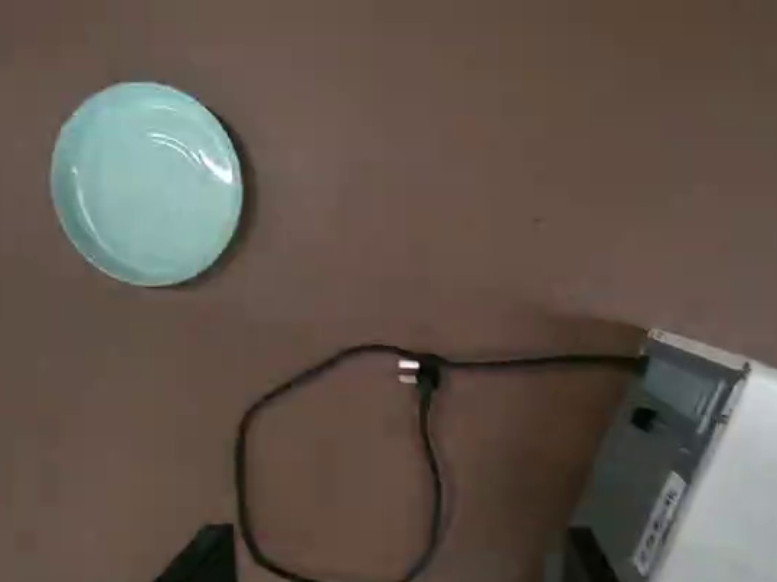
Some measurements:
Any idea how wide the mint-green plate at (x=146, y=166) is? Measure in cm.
18.0 cm
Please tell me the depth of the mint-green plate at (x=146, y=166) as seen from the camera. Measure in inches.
19.9 in
